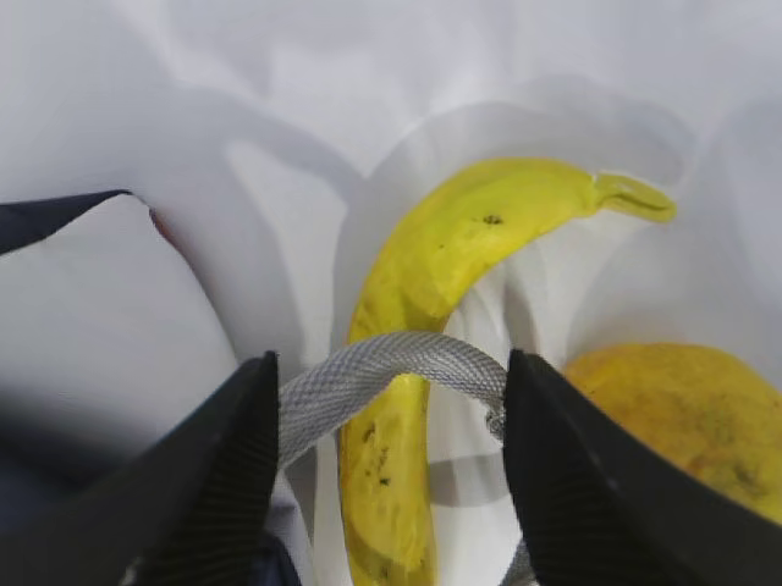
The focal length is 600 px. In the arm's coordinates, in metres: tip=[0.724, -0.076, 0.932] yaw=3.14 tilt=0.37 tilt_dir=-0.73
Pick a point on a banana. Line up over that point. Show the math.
Banana: pixel (422, 281)
Spot straight below the gripper: (441, 317)
Error right in the image ≈ -0.006 m
Error up in the image ≈ 0.010 m
Image right, in the arm's axes = (cos(yaw), sin(yaw)) = (cos(3.14), sin(3.14)) = (-1.000, 0.002)
Image up, in the arm's axes = (-sin(yaw), cos(yaw)) = (-0.002, -1.000)
Move = error right × image right + error up × image up = -0.006 × (-1.000, 0.002) + 0.010 × (-0.002, -1.000) = (0.006, -0.010) m
New position = tip + move = (0.724, -0.076) + (0.006, -0.010) = (0.730, -0.086) m
Distance to move = √(0.006² + (-0.010)²) = 0.012 m
Already lined up (within 0.02 m)? 0.012 < 0.02, so yes
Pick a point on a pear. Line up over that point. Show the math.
Pear: pixel (684, 416)
Spot straight below the gripper: (441, 317)
Error right in the image ≈ 0.068 m
Error up in the image ≈ -0.023 m
Image right, in the arm's axes = (cos(yaw), sin(yaw)) = (cos(3.14), sin(3.14)) = (-1.000, 0.002)
Image up, in the arm's axes = (-sin(yaw), cos(yaw)) = (-0.002, -1.000)
Move = error right × image right + error up × image up = 0.068 × (-1.000, 0.002) + (-0.023) × (-0.002, -1.000) = (-0.068, 0.023) m
New position = tip + move = (0.724, -0.076) + (-0.068, 0.023) = (0.656, -0.053) m
Distance to move = √((-0.068)² + 0.023²) = 0.072 m
Already lined up (within 0.02 m)? 0.072 ≥ 0.02, so no
